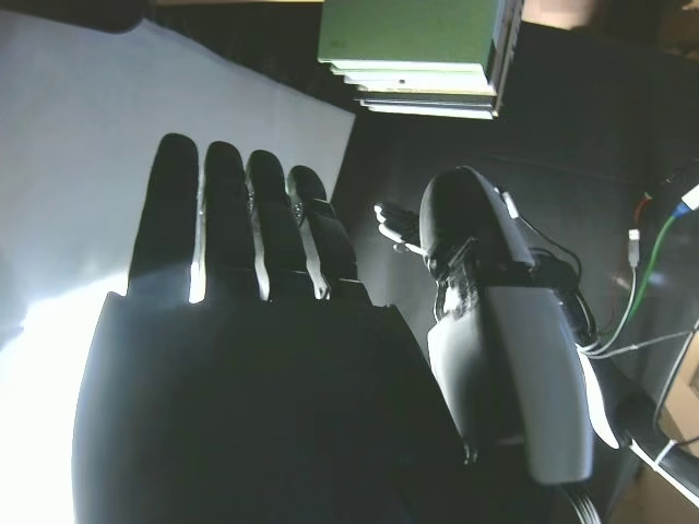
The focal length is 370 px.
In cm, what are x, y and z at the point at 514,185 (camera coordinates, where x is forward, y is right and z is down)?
(87.2, 37.1, -24.8)

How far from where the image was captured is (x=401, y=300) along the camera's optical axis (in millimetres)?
910

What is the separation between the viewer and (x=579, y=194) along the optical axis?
85.3 cm

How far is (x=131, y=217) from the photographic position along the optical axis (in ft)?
1.393

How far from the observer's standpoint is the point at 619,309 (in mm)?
843

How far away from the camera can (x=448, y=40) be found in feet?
1.097

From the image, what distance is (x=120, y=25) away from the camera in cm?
28.4

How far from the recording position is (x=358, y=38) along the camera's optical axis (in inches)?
14.34

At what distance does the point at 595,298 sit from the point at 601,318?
0.048 meters

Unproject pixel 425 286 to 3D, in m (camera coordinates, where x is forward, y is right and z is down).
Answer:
(0.902, 0.159, -0.003)

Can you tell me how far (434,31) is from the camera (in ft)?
1.113

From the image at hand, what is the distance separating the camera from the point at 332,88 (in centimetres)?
67.0

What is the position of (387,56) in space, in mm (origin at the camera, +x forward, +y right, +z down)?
(354, 26, -229)
